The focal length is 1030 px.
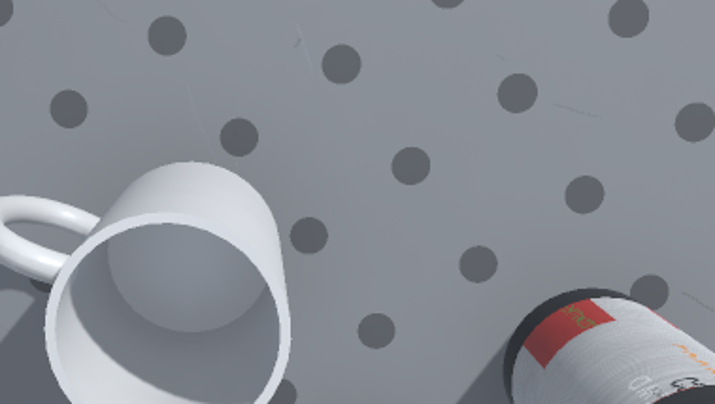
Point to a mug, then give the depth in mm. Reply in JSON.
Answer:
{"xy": [159, 303], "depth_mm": 395}

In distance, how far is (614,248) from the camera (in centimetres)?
41.4

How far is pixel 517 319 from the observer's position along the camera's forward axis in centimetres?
41.5

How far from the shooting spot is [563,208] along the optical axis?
409 mm

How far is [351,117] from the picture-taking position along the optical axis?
1.298 feet

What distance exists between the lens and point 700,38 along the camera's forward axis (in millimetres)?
404

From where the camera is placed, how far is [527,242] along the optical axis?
0.41 meters
